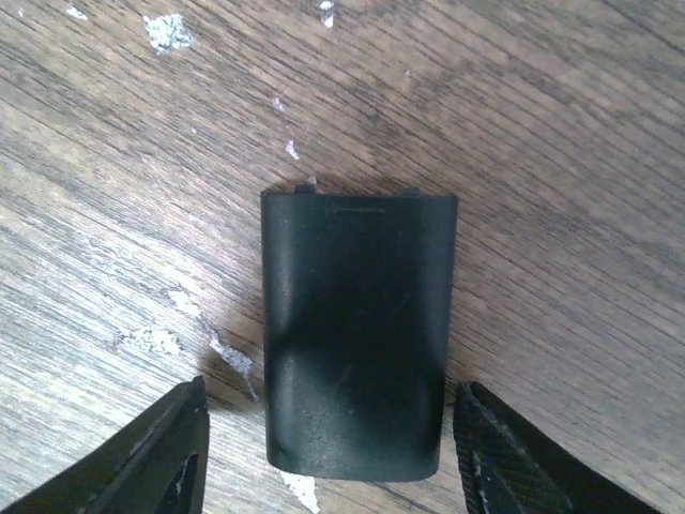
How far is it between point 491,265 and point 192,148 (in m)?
0.066

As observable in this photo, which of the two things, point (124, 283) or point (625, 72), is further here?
point (124, 283)

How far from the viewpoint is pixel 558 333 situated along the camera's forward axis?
0.090m

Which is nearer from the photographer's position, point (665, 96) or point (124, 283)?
point (665, 96)

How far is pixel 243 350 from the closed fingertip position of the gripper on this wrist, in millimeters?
27

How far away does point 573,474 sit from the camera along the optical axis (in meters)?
0.057

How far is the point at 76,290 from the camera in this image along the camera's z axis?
97 millimetres

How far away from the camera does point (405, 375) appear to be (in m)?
0.085

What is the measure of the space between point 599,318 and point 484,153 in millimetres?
43

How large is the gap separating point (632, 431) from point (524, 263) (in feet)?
0.160

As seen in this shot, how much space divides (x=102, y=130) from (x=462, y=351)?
0.091m

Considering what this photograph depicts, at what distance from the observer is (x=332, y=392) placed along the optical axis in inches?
3.46

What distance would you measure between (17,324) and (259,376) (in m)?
0.061

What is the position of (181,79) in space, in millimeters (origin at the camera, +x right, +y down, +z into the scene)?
(-31, -35, 82)

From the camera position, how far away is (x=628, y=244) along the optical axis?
8.3 cm

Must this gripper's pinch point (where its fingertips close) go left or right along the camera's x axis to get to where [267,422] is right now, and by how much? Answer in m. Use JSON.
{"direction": "left", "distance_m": 0.018}

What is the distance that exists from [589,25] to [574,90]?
0.036 feet

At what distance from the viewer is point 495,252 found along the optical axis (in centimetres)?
8.6

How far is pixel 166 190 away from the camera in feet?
0.290

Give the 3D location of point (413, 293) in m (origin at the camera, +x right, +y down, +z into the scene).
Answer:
(0.014, 0.007, 0.082)

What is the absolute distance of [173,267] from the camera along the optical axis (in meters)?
0.093

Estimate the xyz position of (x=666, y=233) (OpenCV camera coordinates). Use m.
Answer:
(0.065, -0.005, 0.082)

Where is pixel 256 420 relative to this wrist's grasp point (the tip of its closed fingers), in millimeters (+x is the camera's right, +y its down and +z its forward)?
(-22, 6, 8)

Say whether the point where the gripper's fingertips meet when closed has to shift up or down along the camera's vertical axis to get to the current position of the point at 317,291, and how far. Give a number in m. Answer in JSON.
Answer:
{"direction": "up", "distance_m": 0.028}
